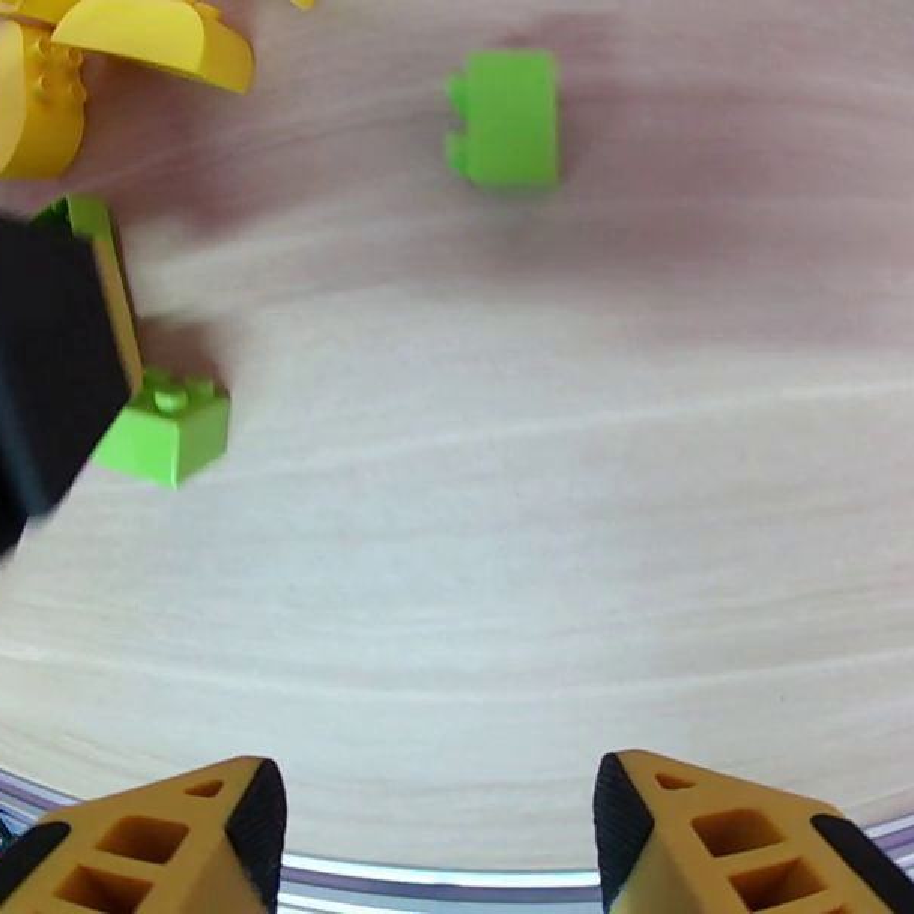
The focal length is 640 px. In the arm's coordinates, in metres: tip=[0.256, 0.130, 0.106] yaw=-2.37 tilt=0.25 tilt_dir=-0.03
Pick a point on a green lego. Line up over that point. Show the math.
Green lego: pixel (504, 93)
Spot straight below the gripper: (501, 542)
Gap right in the image ≈ 0.003 m
Gap up in the image ≈ 0.117 m
Image right, in the arm's axes = (cos(yaw), sin(yaw)) = (cos(-2.37), sin(-2.37)) = (-0.717, -0.697)
Image up, in the arm's axes = (-sin(yaw), cos(yaw)) = (0.697, -0.717)
Move = gap right × image right + gap up × image up = 0.003 × (-0.717, -0.697) + 0.117 × (0.697, -0.717) = (0.079, -0.086) m
New position = tip + move = (0.256, 0.130) + (0.079, -0.086) = (0.335, 0.044) m
Distance to move = √(0.079² + (-0.086)²) = 0.117 m
Lined up before moving (within 0.02 m)? 0.117 ≥ 0.02, so no
